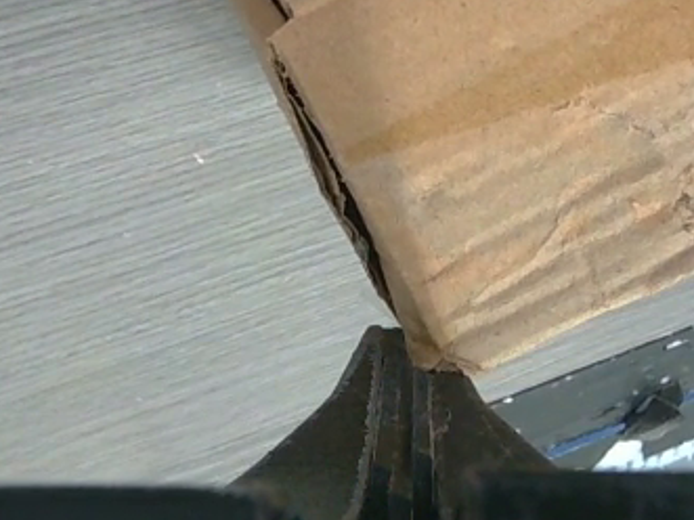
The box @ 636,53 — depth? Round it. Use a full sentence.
Looking through the camera, the box @ 636,53 is about 0.11 metres away.
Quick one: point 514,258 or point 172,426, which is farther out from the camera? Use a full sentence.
Of point 172,426 and point 514,258, the one with the larger depth is point 172,426.
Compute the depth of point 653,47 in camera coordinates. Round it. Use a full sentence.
Point 653,47 sits 0.11 metres from the camera.
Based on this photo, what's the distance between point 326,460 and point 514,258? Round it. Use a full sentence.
The 3D distance between point 326,460 and point 514,258 comes to 0.04 metres.
